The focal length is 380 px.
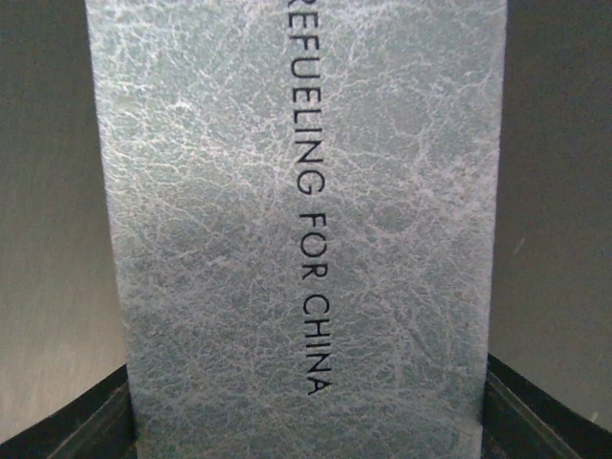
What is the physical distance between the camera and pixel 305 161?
6.1cm

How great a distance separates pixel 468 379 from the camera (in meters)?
0.067

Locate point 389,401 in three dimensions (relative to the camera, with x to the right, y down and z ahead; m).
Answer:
(0.016, 0.030, 0.067)

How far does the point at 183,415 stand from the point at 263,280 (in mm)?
28

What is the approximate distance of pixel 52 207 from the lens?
106 millimetres

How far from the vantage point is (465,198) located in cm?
6.3

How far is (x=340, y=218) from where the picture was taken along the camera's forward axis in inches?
2.45

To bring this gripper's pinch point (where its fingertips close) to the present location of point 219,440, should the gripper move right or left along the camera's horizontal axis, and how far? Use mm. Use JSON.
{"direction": "left", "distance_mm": 18}

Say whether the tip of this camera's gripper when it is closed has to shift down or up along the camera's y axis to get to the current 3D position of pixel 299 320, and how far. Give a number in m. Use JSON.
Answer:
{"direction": "up", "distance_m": 0.018}

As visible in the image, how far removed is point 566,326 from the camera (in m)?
0.123

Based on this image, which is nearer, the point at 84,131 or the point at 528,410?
the point at 528,410

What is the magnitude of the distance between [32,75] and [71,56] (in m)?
0.012

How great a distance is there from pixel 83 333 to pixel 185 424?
0.205 ft

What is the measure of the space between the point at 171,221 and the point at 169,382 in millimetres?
28

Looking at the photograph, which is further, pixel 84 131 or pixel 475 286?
pixel 84 131

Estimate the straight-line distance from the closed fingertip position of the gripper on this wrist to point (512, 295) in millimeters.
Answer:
70

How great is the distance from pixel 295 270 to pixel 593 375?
4.95 inches

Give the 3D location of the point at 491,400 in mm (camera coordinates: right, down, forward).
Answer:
(32, 29, 63)

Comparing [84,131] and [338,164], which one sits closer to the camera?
[338,164]

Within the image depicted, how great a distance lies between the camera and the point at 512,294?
0.120 m

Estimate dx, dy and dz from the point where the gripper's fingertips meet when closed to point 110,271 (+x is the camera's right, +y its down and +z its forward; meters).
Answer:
(-0.059, -0.022, 0.013)

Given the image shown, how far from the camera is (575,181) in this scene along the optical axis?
0.387ft

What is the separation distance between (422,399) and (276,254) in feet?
0.122

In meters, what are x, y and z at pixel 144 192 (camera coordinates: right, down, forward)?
(-0.026, -0.006, 0.061)

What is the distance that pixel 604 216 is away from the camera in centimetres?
12.0
